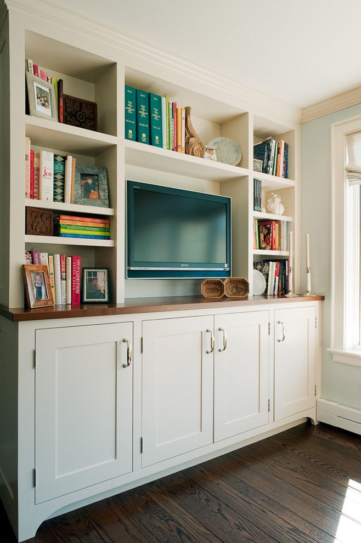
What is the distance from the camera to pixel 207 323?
218 cm

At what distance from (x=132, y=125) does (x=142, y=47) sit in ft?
1.43

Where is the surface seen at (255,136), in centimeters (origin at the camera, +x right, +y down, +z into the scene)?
(66, -119, 326)

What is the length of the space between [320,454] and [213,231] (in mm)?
1634

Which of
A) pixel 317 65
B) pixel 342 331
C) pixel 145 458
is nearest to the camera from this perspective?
pixel 145 458

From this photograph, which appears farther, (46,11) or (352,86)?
(352,86)

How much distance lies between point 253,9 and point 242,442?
8.29 ft

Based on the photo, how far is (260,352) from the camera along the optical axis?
2.49m

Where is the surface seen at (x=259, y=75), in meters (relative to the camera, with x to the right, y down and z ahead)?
(0.54, -1.33, 2.53)

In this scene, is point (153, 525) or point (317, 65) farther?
point (317, 65)

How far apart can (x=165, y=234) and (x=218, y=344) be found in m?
0.78

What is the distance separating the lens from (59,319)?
5.37 feet

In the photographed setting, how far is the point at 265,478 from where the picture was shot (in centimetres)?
209

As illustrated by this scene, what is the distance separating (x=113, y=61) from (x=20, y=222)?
1.07 metres

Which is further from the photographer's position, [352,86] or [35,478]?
[352,86]

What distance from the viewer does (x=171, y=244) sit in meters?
2.47

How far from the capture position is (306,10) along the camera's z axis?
188cm

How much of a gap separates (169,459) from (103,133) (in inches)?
75.9

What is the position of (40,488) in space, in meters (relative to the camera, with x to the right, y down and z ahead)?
(-0.60, 0.94, 1.60)

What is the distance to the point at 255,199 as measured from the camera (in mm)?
2881

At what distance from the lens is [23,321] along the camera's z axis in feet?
5.04

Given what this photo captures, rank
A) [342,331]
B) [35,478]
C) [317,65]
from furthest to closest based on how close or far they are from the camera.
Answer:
[342,331]
[317,65]
[35,478]

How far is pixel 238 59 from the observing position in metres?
2.33
